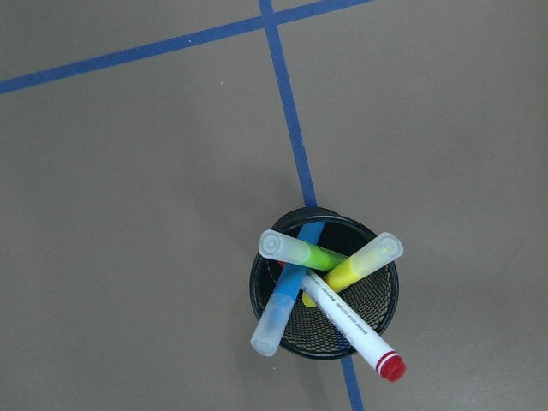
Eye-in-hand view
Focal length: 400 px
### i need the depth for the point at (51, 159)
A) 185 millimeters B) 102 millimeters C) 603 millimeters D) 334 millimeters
D

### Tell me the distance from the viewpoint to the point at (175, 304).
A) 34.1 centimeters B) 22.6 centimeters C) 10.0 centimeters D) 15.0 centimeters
A

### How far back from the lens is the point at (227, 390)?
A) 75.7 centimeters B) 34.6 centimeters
B

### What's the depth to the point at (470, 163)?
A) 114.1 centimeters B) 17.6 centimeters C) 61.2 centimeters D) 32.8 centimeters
D

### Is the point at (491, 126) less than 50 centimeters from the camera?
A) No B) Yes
B

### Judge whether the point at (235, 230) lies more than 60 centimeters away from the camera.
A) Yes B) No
B

